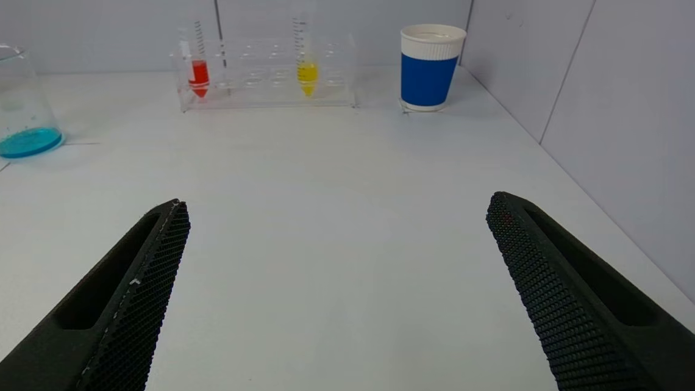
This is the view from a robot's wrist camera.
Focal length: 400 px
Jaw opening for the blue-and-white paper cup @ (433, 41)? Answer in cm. 6.2
